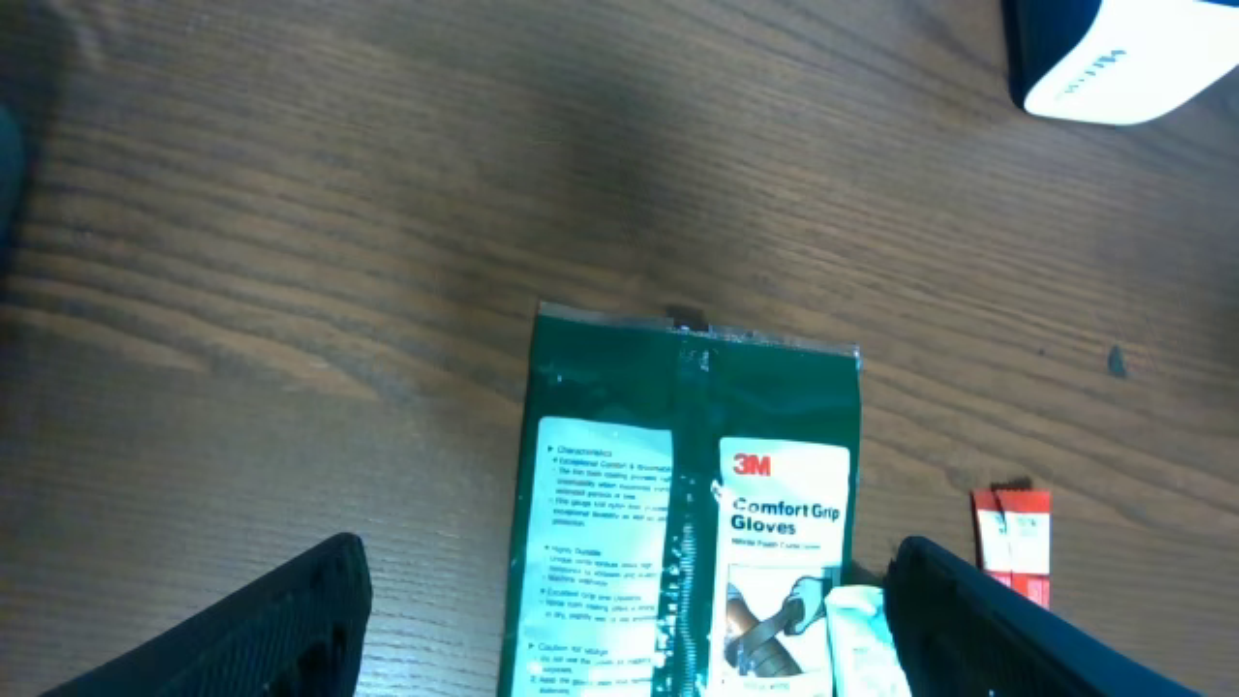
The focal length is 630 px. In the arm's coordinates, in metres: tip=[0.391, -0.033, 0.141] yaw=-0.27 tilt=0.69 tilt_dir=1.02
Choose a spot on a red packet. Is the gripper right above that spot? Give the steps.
Red packet: pixel (1013, 512)
Spot straight below the gripper: (533, 518)
Offset right in the picture ≈ 0.207 m
Offset up in the picture ≈ 0.001 m
Picture right, in the arm's axes = (cos(yaw), sin(yaw)) = (cos(-0.27), sin(-0.27)) = (0.964, -0.267)
Picture up, in the arm's axes = (-sin(yaw), cos(yaw)) = (0.267, 0.964)
Move = offset right × picture right + offset up × picture up = 0.207 × (0.964, -0.267) + 0.001 × (0.267, 0.964) = (0.200, -0.054) m
Target = tip + move = (0.391, -0.033) + (0.200, -0.054) = (0.591, -0.087) m
Distance to move = √(0.200² + (-0.054)²) = 0.207 m
Lined up (within 0.02 m)? 0.207 ≥ 0.02, so no
